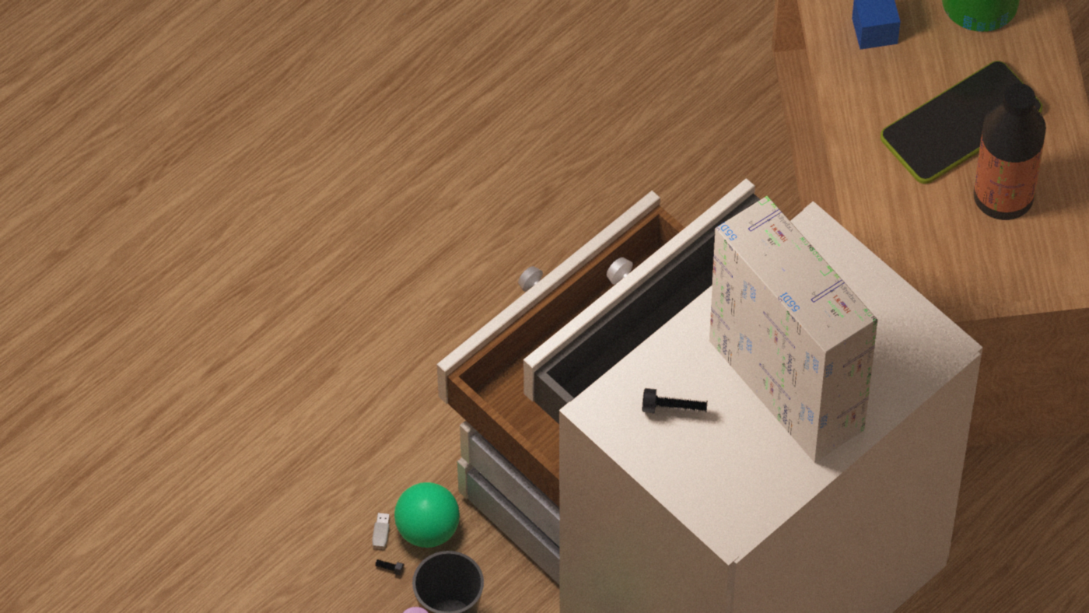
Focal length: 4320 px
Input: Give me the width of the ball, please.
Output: 0.07 m
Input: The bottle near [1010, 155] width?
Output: 0.06 m
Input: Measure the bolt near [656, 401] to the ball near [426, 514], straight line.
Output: 0.45 m
